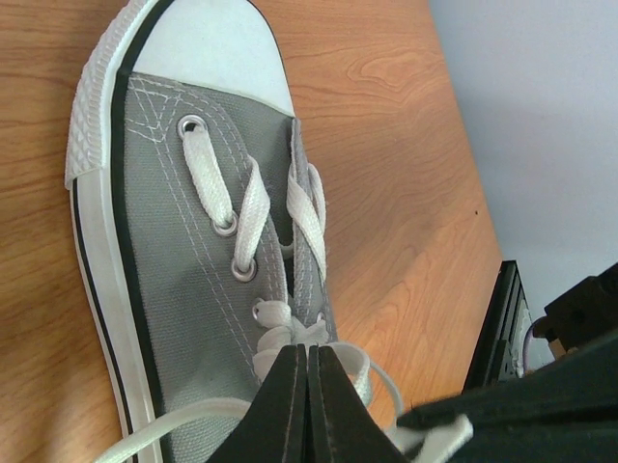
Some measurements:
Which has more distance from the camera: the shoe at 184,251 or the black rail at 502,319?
The black rail
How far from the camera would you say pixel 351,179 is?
27.7cm
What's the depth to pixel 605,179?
56.1cm
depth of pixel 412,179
37.1cm
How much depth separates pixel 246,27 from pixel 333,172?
11.4cm
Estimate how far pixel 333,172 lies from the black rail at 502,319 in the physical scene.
40.9cm
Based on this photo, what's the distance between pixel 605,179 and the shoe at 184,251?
66.3cm
